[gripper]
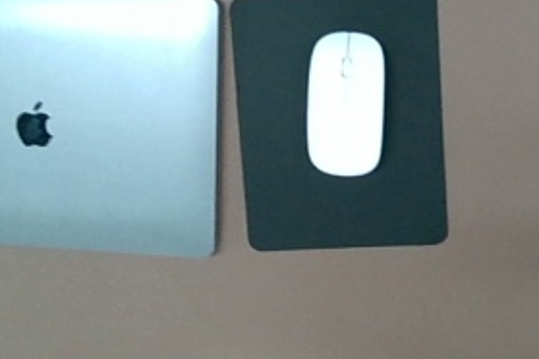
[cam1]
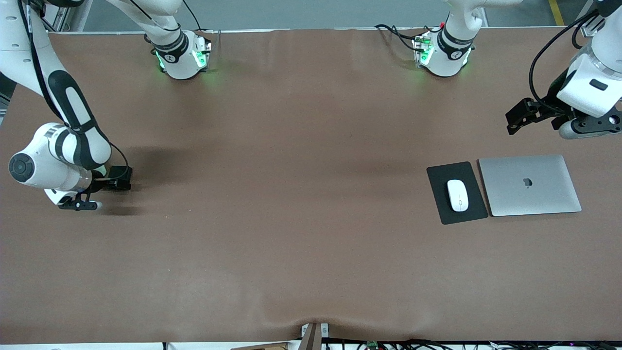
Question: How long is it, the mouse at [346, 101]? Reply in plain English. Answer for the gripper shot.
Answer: I'd put the mouse at [346, 101] at 11.2 centimetres.

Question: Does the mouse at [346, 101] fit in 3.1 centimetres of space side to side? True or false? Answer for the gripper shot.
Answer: false

